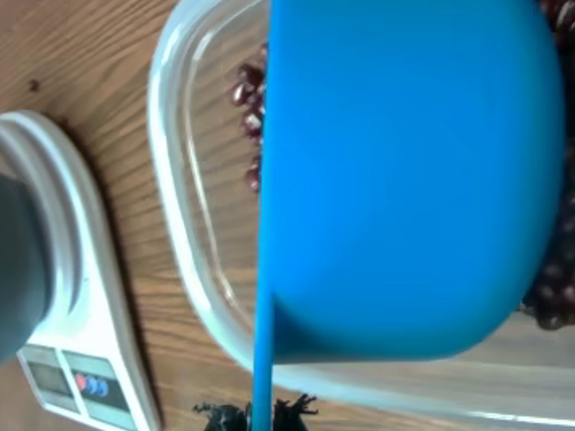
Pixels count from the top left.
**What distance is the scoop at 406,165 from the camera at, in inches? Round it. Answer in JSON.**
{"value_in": 3}

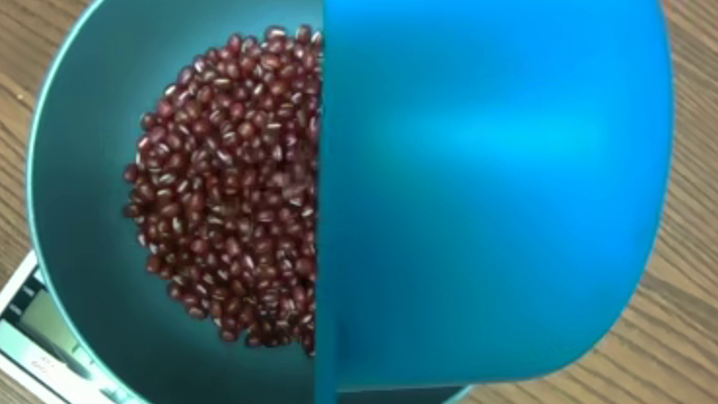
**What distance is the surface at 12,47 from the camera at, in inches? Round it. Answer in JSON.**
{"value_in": 11}

